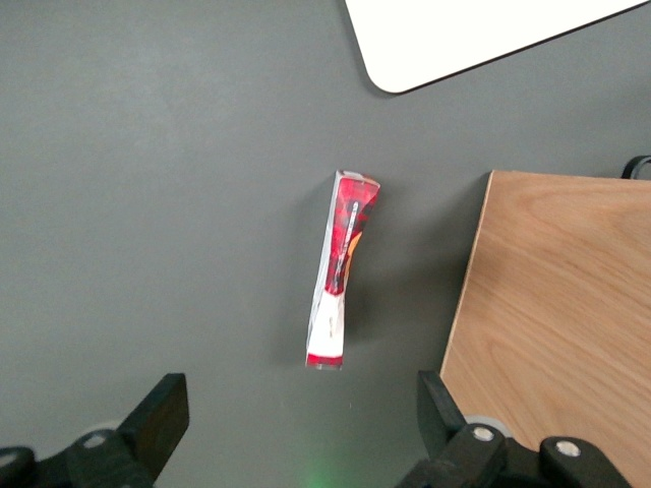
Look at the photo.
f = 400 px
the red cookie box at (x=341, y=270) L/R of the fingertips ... right
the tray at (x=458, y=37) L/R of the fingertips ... right
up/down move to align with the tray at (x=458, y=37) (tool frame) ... 24 centimeters up
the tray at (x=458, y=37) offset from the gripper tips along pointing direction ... 33 centimeters
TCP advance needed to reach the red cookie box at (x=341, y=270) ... 24 centimeters
